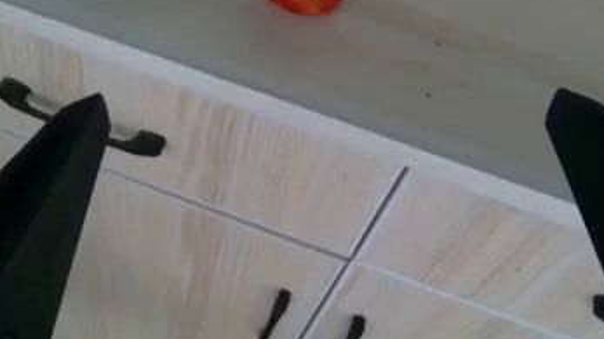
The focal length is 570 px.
<question>How far are the spot at x=298, y=282 and the spot at x=439, y=35 from each other?
A) 0.26 meters
B) 0.56 meters
C) 2.55 meters
D) 1.19 meters</question>
<answer>A</answer>
<question>Guess how far the spot at x=439, y=35 is from the lens.
A) 0.30 meters
B) 0.43 meters</question>
<answer>B</answer>
<question>Is the spot at x=21, y=306 nearer the camera than the spot at x=244, y=228 is?
A) No
B) Yes</question>
<answer>B</answer>
<question>Is the separation between the spot at x=514, y=66 and the camera under 0.18 meters?
A) Yes
B) No</question>
<answer>B</answer>
<question>I'd like the distance from the camera to the spot at x=507, y=11.
A) 0.46 meters
B) 0.84 meters
C) 1.54 meters</question>
<answer>A</answer>
<question>i need the depth for the spot at x=298, y=282
A) 0.96 meters
B) 0.55 meters
C) 1.70 meters</question>
<answer>B</answer>
<question>Tell me the distance between the camera and the spot at x=530, y=319.
A) 0.76 meters
B) 0.33 meters
C) 1.14 meters
D) 0.50 meters</question>
<answer>D</answer>
